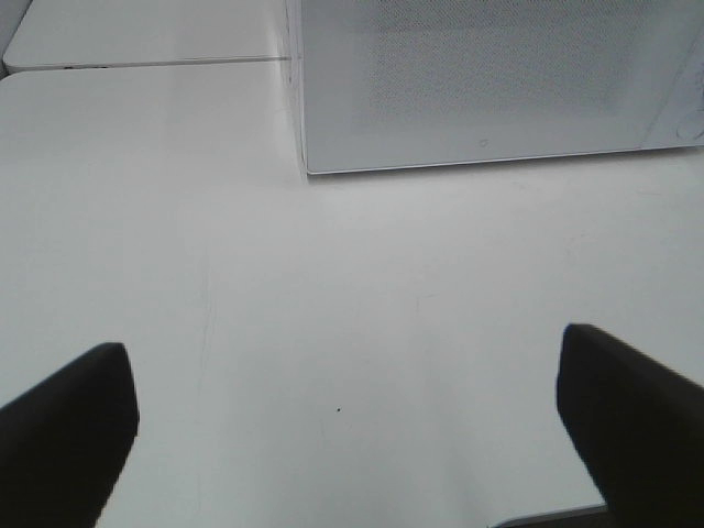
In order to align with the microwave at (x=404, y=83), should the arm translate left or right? Right
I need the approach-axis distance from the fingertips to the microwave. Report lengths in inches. 15.3 inches
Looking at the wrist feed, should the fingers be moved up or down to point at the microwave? Up
